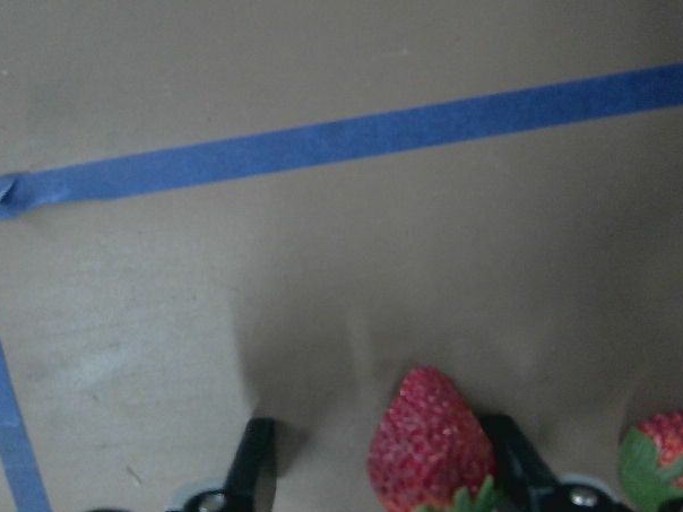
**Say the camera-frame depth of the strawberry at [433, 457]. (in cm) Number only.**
12

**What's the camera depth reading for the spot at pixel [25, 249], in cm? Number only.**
14

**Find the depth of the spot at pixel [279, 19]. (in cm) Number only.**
13

